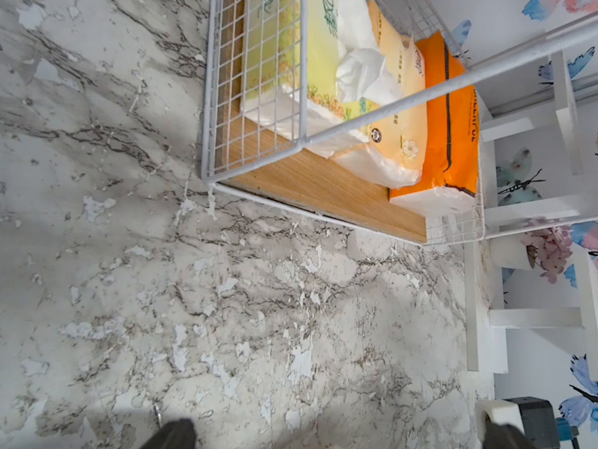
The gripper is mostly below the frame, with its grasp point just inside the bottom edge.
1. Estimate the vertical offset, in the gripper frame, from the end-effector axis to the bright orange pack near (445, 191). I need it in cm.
Move the gripper 4.9 centimeters down.
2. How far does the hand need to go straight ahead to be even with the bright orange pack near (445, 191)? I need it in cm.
That'd be 27.5 centimeters.
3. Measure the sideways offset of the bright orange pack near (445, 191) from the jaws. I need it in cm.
My estimate is 10.2 centimeters right.
